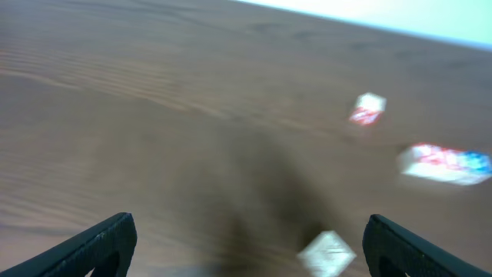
Looking at the image, how far left or right of the fingertips is the marked block at (x=434, y=162)? [centimeters] Tell me briefly.

Something like 23.4 centimetres to the right.

How far must I push the gripper forward so the fingertips line up with the marked block at (x=434, y=162)? [centimeters] Tell me briefly.

About 19.4 centimetres, forward only.

